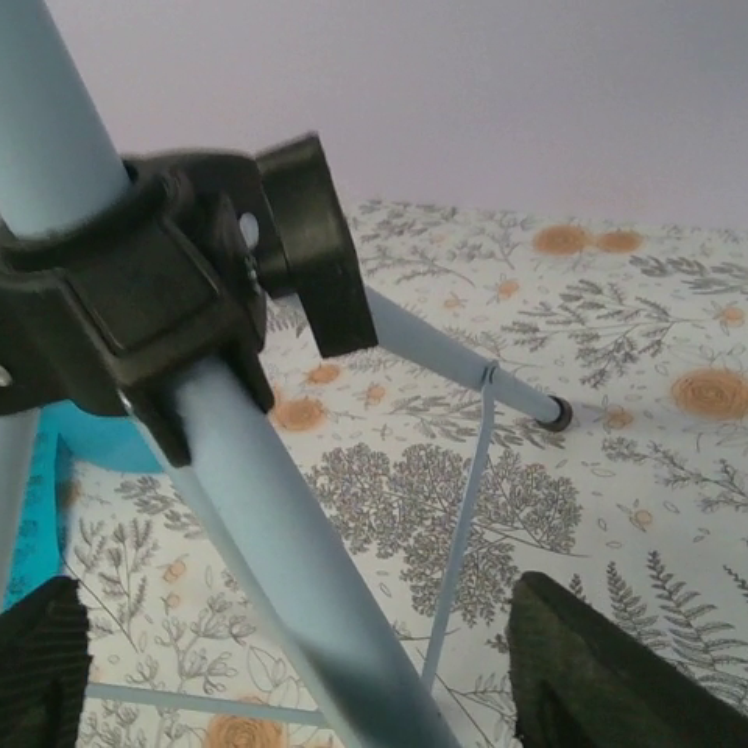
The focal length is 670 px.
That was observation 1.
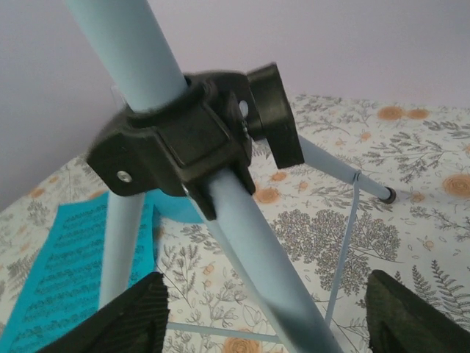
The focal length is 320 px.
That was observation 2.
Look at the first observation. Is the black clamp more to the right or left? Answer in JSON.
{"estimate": "left"}
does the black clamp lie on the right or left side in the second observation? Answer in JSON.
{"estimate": "left"}
